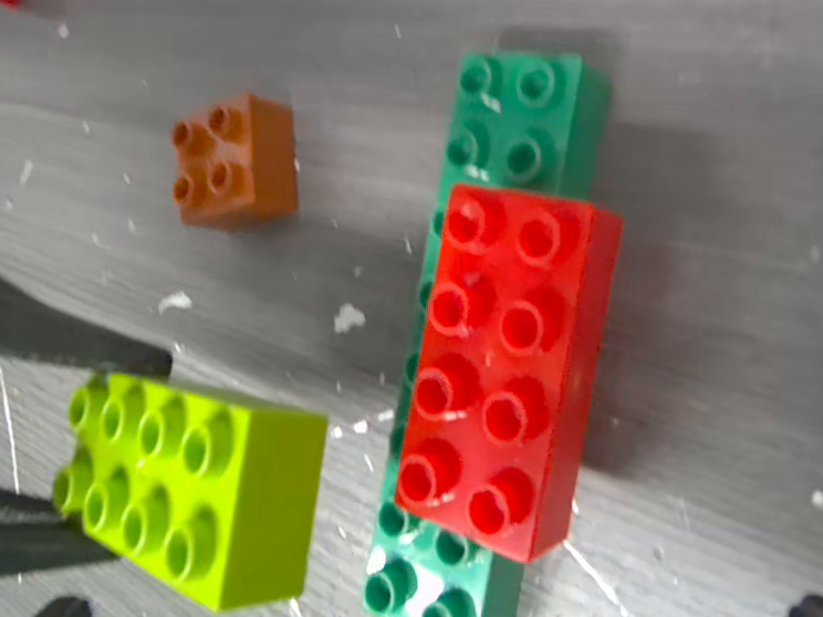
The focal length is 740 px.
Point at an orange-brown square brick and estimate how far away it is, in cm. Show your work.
Pixel: (236, 185)
Endpoints: (178, 164), (295, 159)
Size in the image = √((295 − 178)² + (164 − 159)²) = 117 px
Physical size ≈ 3.7 cm
Distance = focal length × physical size / size in the image = 740 × 3.7 / 117 = 23.4 cm
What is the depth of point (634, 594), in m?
0.162
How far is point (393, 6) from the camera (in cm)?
22.1
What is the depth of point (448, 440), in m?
0.151
